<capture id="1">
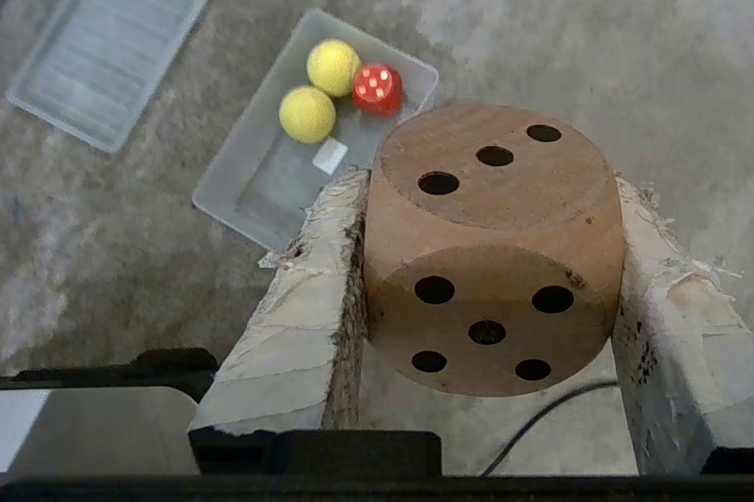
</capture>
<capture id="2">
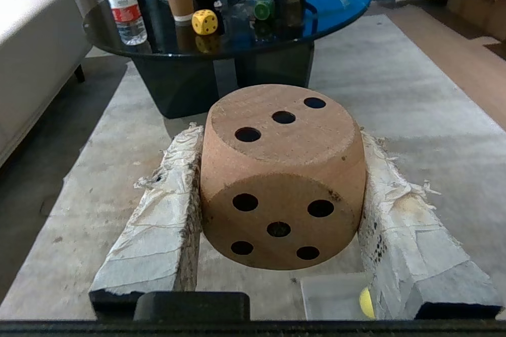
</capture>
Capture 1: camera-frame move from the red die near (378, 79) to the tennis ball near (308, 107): 0.082 m left, 0.034 m down and 0.005 m back
